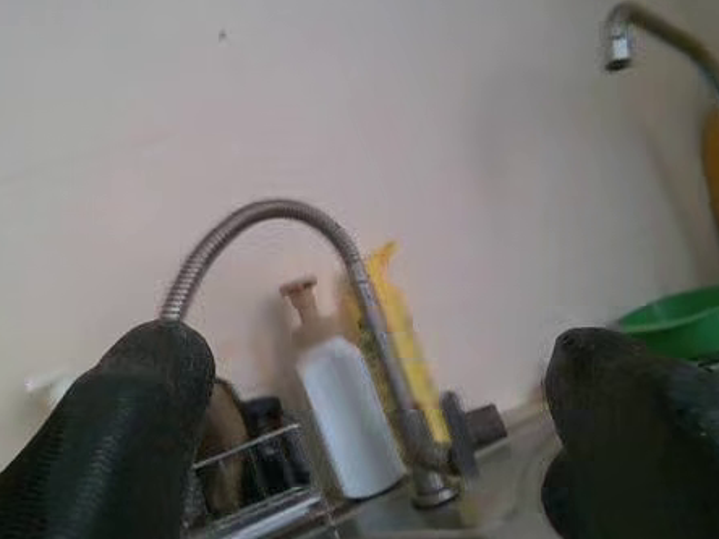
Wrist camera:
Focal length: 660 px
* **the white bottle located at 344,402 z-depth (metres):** 0.54
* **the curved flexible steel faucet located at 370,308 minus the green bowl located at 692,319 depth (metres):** -0.10
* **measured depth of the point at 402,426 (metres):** 0.51
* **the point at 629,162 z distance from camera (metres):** 0.81
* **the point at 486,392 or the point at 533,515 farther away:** point at 486,392
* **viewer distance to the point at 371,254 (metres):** 0.60
